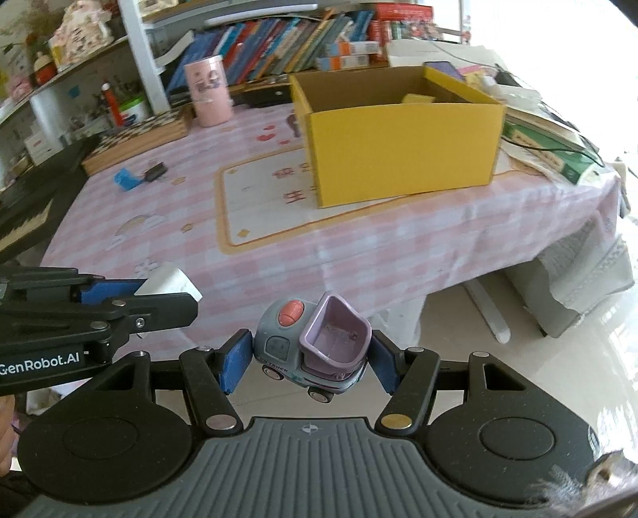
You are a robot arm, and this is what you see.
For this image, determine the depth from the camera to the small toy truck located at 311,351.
About 11.4cm from the camera.
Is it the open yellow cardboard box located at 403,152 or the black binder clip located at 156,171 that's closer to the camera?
The open yellow cardboard box, it seems.
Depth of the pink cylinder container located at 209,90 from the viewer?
54.2cm.
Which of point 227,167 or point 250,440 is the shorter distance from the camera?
That would be point 250,440.
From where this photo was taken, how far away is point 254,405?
It's 90.7cm away.
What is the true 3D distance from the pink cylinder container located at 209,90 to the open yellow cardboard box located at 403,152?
approx 47.6cm
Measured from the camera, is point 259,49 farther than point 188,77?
Yep
